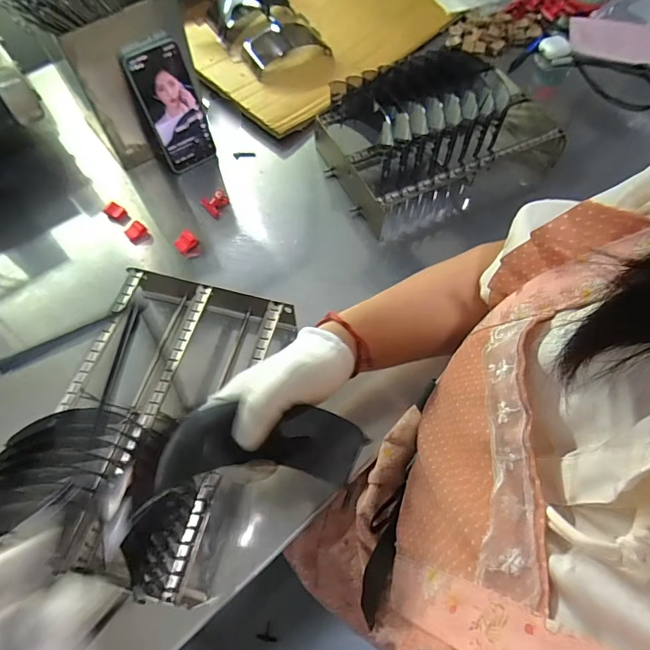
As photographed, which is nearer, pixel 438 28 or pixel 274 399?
pixel 274 399

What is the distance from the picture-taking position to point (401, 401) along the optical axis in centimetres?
63.2

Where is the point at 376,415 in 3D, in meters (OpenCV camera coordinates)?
(0.074, 0.130, 0.631)

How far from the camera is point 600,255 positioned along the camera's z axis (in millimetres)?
249

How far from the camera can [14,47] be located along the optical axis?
2.020 feet

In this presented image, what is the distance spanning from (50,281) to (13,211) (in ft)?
0.58

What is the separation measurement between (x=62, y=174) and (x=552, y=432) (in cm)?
75.8

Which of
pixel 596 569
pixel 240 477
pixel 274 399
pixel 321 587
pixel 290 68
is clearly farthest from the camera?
pixel 290 68

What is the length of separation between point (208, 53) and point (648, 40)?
820 mm

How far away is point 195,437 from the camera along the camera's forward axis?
11.96 inches

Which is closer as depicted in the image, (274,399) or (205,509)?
(274,399)

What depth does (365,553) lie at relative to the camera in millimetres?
453

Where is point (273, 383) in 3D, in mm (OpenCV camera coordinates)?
(-33, 37, 280)

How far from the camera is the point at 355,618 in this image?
0.49m

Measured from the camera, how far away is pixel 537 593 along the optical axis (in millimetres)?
200

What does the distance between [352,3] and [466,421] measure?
2.948ft

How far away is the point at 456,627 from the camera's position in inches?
8.62

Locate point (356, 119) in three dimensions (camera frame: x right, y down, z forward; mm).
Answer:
(46, -301, 644)

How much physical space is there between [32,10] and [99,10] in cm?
7.8

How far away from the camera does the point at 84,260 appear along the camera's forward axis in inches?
23.60

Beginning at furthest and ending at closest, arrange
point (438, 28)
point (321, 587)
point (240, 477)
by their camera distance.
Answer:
point (438, 28), point (321, 587), point (240, 477)

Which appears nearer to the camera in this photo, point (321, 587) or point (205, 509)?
point (205, 509)

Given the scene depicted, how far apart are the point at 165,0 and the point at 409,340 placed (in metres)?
0.49
